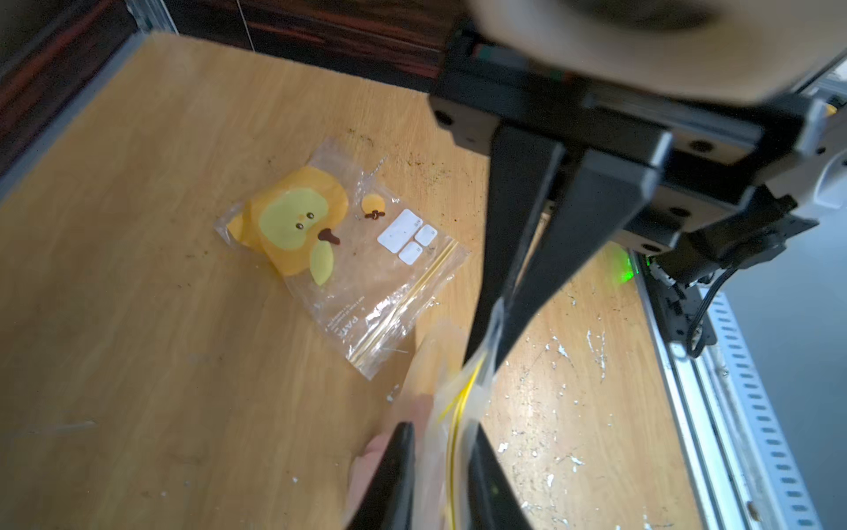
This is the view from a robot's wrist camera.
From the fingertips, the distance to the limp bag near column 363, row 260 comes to 10.0 inches.
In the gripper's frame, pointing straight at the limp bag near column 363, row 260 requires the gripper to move down.
